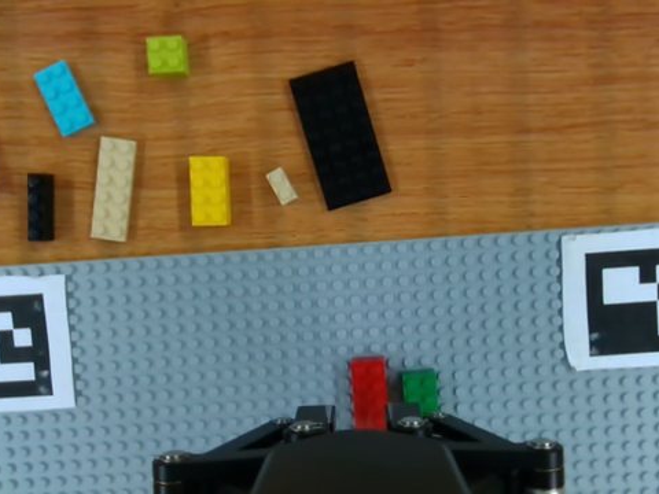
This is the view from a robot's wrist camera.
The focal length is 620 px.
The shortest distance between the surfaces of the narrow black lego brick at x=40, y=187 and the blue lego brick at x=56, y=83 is 1.9 centimetres.
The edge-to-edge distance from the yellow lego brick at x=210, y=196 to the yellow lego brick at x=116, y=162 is 2.7 centimetres.
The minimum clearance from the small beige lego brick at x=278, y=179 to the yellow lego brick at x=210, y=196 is 1.9 centimetres.
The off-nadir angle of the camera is 5 degrees.
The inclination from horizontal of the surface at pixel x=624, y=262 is 1 degree.
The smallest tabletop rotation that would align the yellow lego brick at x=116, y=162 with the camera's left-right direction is 81 degrees.
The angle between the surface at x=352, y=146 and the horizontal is 2 degrees.
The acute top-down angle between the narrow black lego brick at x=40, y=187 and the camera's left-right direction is 88 degrees.
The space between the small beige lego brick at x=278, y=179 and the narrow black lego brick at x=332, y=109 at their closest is 1.2 centimetres.
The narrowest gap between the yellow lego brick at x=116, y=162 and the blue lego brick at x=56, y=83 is 0.9 centimetres.
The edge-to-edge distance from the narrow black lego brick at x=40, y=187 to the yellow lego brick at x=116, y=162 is 1.8 centimetres.
